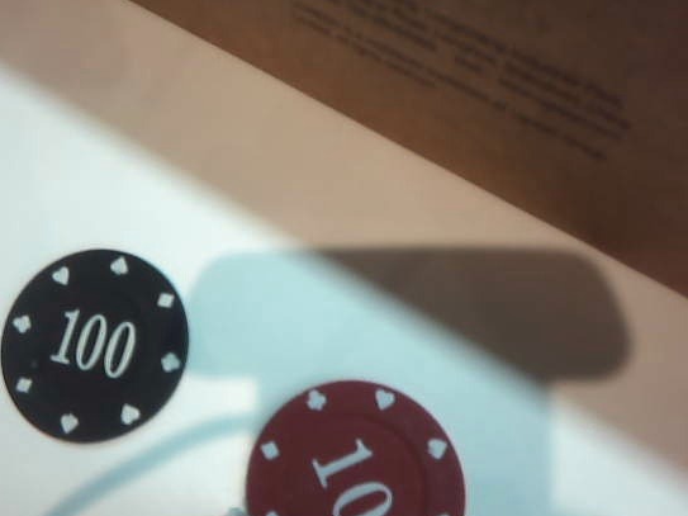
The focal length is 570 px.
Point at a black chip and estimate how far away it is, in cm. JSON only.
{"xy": [95, 339], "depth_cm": 11.4}
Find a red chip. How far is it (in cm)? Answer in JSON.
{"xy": [356, 491], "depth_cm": 10.3}
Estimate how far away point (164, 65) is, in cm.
12.3
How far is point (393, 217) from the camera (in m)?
0.111
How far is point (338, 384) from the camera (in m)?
0.107
